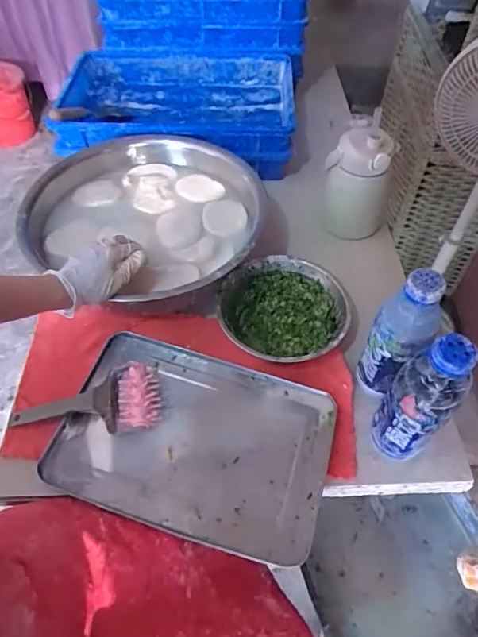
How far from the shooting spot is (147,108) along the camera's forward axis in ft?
3.383

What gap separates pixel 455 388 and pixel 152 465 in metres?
0.368

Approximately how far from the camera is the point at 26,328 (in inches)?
64.08

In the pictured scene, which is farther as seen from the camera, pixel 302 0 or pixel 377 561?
pixel 302 0

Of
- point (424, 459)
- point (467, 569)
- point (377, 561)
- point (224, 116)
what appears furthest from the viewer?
point (224, 116)

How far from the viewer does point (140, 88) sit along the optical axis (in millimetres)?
1093

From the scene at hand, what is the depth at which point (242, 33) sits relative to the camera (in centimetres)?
100.6

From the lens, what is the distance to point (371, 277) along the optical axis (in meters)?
1.056

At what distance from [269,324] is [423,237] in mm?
970

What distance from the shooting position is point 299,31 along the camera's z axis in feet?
3.257

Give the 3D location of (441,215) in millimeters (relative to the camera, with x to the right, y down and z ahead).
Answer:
(611, -310, 1367)

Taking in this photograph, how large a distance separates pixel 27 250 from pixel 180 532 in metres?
0.450

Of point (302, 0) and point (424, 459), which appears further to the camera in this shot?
point (302, 0)

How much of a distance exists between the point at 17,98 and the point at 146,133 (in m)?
1.872

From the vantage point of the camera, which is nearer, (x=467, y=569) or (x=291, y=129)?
(x=467, y=569)

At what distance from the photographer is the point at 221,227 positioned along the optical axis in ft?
2.447

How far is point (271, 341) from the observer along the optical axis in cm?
67.7

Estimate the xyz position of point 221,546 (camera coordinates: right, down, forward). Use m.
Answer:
(-0.020, 0.256, 0.510)

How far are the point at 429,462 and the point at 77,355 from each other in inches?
20.21

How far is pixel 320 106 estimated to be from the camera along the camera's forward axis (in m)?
1.226

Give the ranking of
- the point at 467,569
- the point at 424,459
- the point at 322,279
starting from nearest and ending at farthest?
1. the point at 467,569
2. the point at 424,459
3. the point at 322,279

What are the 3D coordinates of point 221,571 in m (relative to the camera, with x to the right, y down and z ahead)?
(-0.021, 0.311, 0.558)
